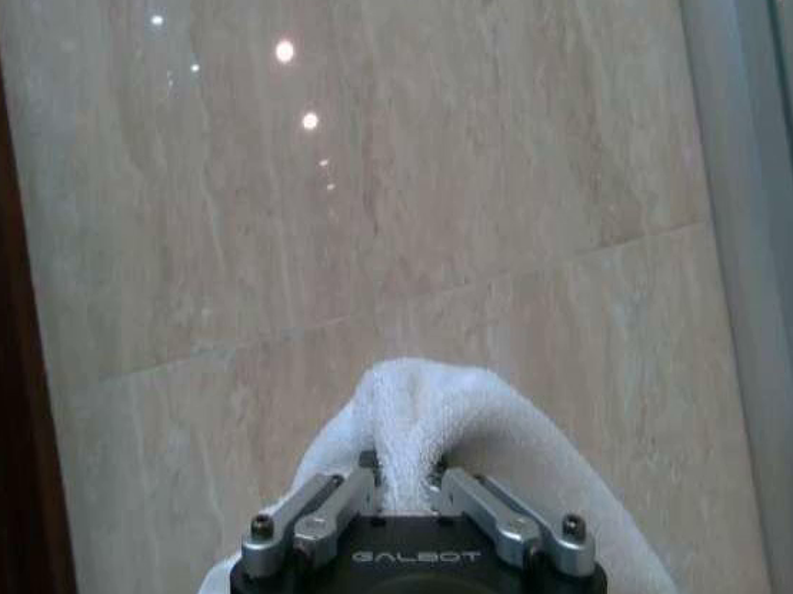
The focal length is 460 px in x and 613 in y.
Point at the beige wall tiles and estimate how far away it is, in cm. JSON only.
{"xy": [345, 220], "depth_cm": 34.2}
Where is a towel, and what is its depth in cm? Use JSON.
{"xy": [447, 426], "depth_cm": 18.1}
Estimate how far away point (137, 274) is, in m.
0.340
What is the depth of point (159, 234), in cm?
34.1
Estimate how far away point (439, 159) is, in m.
0.344
